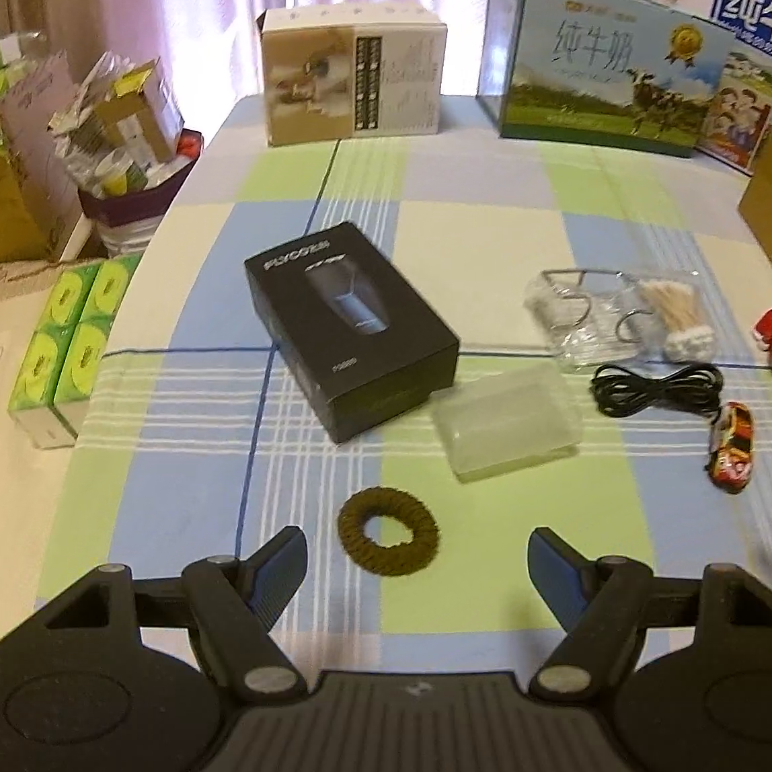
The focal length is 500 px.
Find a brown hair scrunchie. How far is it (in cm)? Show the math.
Location: (405, 558)
Opposite edges: (343, 546), (431, 516)
Span in pixels = sqrt((431 - 343)**2 + (546 - 516)**2) = 93 px
Actual span ~ 4.6 cm
Distance from the camera = focal length * actual span / span in pixels = 500 * 4.6 / 93 = 24.7 cm
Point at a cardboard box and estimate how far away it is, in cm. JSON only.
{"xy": [349, 70], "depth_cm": 40.1}
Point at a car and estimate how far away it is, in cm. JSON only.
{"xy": [729, 464], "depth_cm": 26.5}
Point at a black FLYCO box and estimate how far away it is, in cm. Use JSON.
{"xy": [364, 345], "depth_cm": 25.9}
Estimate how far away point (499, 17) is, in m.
0.412
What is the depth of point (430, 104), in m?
0.455
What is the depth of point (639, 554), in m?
0.246
